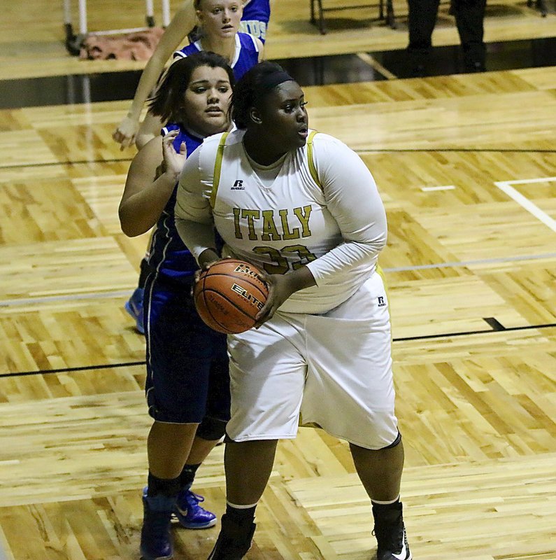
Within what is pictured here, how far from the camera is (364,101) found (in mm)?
15641

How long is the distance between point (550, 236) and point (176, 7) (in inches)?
466

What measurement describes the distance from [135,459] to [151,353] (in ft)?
5.15

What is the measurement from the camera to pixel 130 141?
321 inches

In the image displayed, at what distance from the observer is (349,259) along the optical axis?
17.3ft

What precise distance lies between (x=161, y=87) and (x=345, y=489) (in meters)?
1.61

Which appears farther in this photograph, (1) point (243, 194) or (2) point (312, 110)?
(2) point (312, 110)

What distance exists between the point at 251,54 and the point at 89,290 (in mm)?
2638

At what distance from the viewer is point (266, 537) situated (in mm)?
6457

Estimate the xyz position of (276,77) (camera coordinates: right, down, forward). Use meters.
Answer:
(0.00, -0.46, 5.24)

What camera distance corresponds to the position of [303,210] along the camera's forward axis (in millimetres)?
5238

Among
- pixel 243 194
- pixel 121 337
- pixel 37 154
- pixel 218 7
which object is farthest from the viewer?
pixel 37 154

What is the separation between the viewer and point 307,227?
5.28 metres

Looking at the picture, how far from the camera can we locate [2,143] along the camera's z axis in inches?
559

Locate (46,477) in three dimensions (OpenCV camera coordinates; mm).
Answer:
(-720, 612, 7180)

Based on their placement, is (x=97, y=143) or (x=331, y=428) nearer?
(x=331, y=428)

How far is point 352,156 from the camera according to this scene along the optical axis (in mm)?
5262

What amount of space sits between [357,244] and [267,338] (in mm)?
380

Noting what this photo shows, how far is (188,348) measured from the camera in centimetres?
579

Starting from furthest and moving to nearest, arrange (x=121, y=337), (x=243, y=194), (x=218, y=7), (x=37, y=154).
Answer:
(x=37, y=154) > (x=121, y=337) > (x=218, y=7) > (x=243, y=194)

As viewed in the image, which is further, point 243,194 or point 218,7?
point 218,7

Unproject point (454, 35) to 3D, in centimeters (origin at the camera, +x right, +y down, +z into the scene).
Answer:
(150, -207, 1952)

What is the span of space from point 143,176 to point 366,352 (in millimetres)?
729
